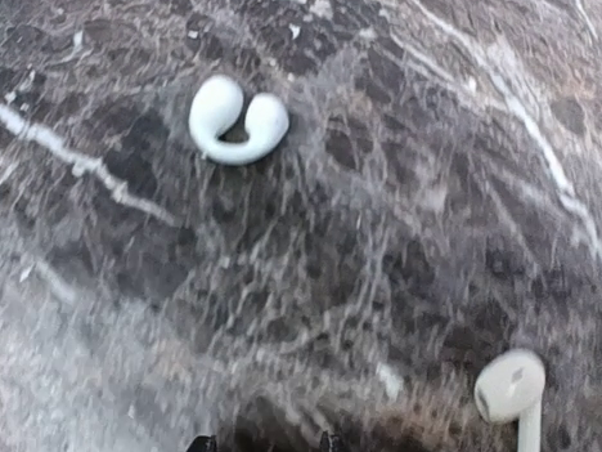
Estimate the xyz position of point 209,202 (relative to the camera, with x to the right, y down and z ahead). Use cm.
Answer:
(-2.5, -0.6, 11.9)

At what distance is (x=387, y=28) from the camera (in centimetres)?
14.4

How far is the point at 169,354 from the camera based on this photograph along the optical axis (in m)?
0.104

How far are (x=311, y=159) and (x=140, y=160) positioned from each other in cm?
5.0

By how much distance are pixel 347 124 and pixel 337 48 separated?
3.1 cm

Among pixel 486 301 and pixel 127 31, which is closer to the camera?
pixel 486 301

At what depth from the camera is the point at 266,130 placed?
11.8cm

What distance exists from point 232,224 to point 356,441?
6.4cm

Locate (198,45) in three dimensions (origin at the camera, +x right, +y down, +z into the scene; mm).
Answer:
(-34, -62, 139)

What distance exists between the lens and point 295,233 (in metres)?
0.116

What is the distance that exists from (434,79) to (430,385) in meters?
0.095

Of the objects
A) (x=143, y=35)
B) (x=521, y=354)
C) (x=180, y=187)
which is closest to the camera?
(x=521, y=354)

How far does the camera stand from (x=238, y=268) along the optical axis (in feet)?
0.370

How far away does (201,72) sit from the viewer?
0.135 meters

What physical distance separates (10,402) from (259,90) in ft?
0.388

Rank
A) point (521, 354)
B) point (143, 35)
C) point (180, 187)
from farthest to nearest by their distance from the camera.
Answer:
point (143, 35) > point (180, 187) > point (521, 354)

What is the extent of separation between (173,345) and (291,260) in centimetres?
3.7

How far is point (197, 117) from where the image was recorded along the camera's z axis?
0.118m

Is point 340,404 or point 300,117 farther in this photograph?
point 300,117

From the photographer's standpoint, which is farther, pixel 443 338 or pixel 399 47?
pixel 399 47

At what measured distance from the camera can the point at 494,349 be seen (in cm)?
10.7

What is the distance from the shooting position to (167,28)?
142mm

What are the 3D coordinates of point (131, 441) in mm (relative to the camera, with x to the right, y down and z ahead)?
(-42, 54, 96)
